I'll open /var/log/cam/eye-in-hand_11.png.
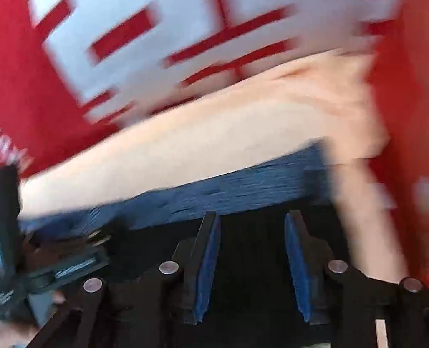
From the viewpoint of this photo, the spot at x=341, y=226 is 16 cm away.
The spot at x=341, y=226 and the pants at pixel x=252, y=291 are 8 cm apart.
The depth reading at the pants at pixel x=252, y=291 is 16 cm.
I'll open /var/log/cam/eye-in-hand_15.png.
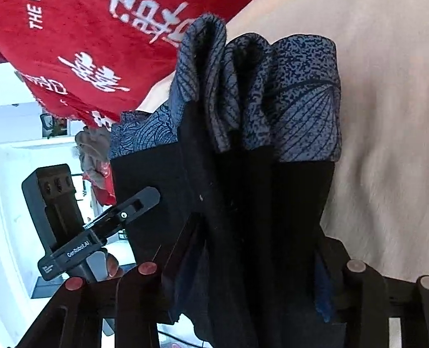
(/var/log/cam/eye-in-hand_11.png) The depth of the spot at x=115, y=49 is 18 cm.
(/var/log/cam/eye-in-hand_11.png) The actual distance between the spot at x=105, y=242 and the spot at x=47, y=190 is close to 18 cm.
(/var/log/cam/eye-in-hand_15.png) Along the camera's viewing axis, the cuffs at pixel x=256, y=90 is 9 cm out.
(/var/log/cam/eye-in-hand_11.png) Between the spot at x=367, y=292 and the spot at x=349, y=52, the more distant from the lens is the spot at x=349, y=52.
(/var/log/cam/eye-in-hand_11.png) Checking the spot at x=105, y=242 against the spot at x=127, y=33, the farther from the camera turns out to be the spot at x=105, y=242.
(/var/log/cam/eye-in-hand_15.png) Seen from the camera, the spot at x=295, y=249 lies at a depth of 9 cm.
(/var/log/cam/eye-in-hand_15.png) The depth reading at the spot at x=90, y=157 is 150 cm.
